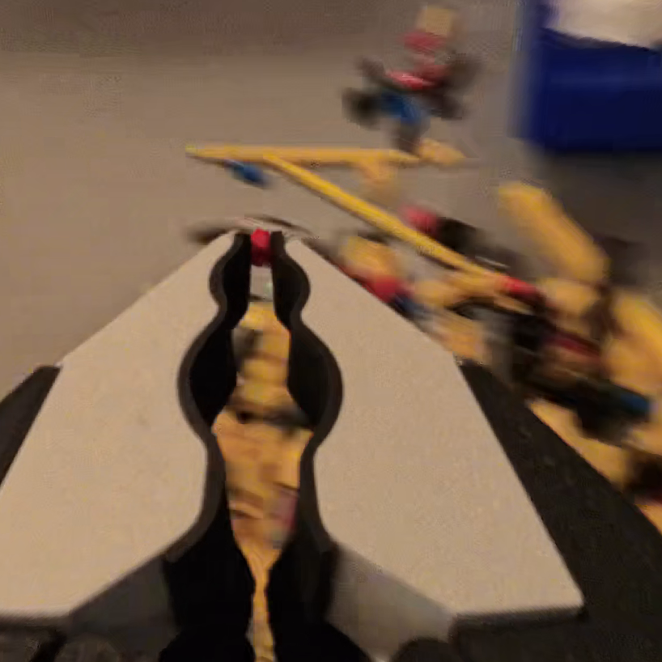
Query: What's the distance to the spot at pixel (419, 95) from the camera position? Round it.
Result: About 26 cm
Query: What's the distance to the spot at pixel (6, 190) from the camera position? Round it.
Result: About 26 cm
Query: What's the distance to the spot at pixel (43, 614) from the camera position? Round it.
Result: About 6 cm
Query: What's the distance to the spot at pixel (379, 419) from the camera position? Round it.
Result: About 9 cm
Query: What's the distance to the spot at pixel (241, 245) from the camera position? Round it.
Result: About 12 cm
